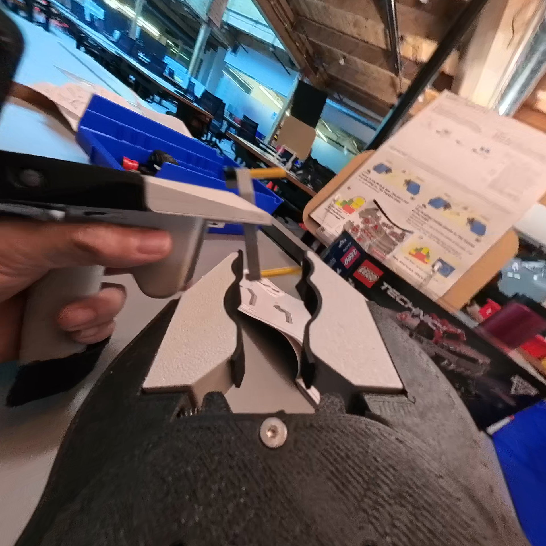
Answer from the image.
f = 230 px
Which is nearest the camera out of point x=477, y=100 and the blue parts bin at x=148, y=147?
blue parts bin at x=148, y=147
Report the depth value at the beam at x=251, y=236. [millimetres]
137
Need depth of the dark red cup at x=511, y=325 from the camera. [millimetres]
401
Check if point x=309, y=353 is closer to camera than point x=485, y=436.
yes
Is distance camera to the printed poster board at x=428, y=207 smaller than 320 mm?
no
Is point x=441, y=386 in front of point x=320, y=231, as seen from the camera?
yes
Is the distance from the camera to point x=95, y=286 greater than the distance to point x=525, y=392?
no
